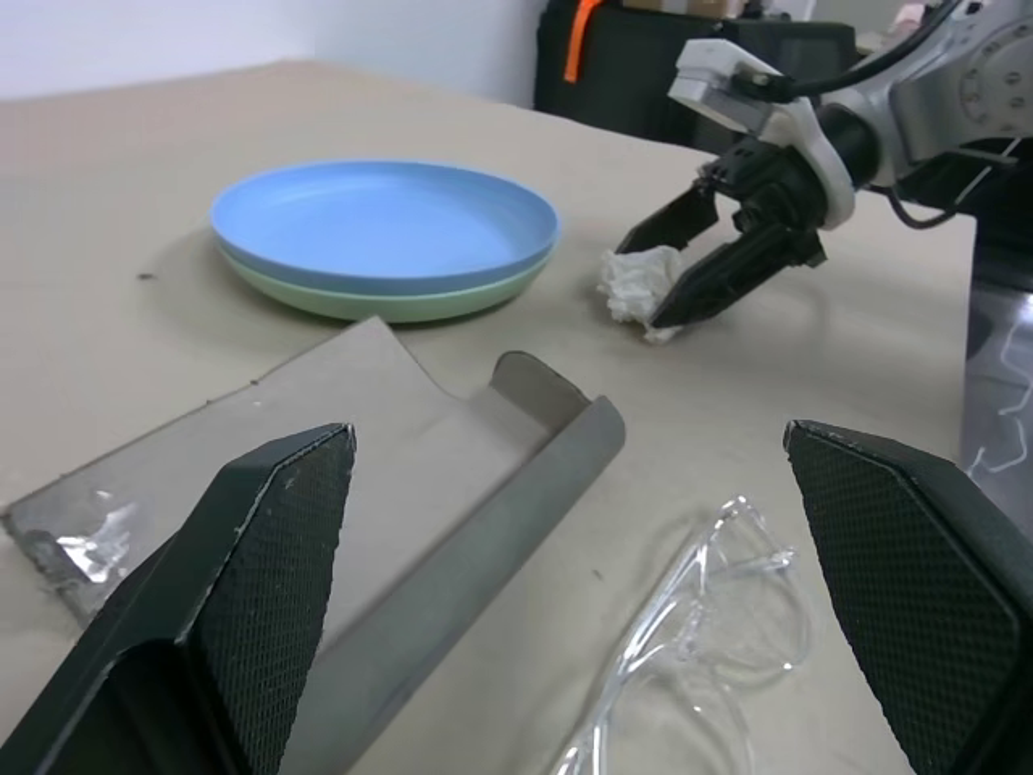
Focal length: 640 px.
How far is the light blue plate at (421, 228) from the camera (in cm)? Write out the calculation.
Physical size: about 18.5 cm
Opposite edges: (215, 228), (559, 228)
Size in pixels = 559 - 215 = 344 px
Distance = focal length * physical size / size in pixels = 640 * 18.5 / 344 = 34.4 cm
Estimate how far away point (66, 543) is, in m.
0.177
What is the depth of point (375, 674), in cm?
14.7
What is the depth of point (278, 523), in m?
0.073
